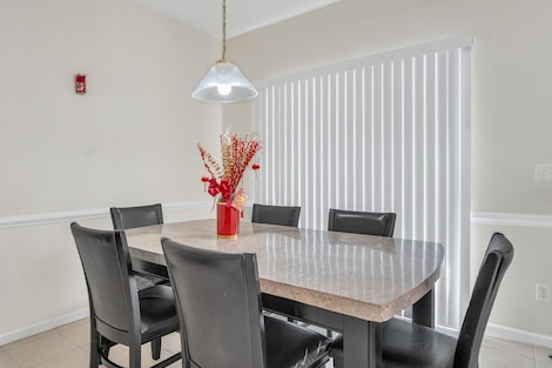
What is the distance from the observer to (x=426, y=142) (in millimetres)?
2822

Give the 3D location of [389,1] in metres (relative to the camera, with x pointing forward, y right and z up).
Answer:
(3.03, 0.99, 1.61)

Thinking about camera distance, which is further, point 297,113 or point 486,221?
point 297,113

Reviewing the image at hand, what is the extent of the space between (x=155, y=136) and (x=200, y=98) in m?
1.25

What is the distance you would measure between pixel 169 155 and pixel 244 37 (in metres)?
1.72

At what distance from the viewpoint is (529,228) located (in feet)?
8.30

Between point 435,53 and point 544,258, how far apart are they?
1688 millimetres

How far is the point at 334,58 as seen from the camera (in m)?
3.36

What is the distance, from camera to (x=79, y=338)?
2.46 m

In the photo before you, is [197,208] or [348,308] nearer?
[348,308]

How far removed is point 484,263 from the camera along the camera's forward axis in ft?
3.70

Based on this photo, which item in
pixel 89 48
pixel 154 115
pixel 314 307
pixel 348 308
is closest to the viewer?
pixel 348 308

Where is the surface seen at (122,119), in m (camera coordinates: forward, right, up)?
(3.12, -1.48, 0.62)

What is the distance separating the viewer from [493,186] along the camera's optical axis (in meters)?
2.63

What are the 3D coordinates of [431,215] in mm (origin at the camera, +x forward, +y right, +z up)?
(2811, 1241, -252)

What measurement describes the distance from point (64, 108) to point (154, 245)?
182 cm

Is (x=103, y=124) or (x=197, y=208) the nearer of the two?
(x=103, y=124)

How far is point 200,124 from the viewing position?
396 cm

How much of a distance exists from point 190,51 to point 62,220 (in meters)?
2.30

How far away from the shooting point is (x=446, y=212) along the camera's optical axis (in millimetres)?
2736

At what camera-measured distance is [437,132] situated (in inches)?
109

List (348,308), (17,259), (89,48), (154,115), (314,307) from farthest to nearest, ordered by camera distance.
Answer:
(154,115) > (89,48) > (17,259) > (314,307) > (348,308)

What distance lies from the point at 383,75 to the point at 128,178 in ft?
8.32
